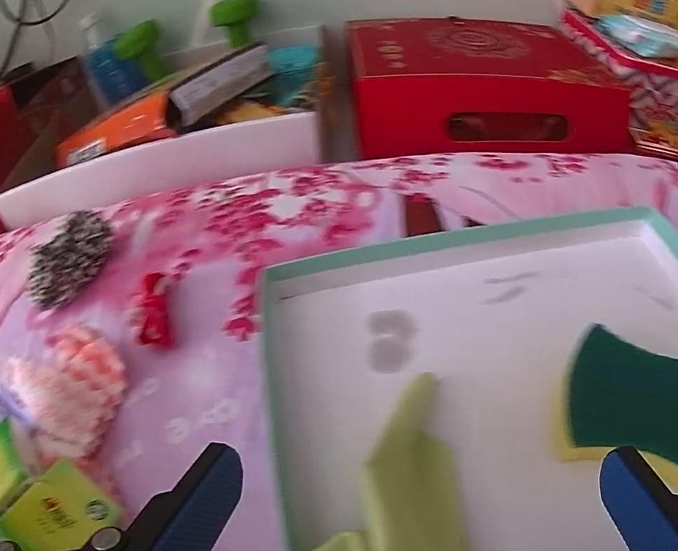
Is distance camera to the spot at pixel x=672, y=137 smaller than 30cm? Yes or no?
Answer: No.
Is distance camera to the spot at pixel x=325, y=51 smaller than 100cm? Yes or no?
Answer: Yes.
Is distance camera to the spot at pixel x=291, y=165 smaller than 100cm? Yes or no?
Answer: Yes.
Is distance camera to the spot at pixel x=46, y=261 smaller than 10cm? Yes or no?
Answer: No.
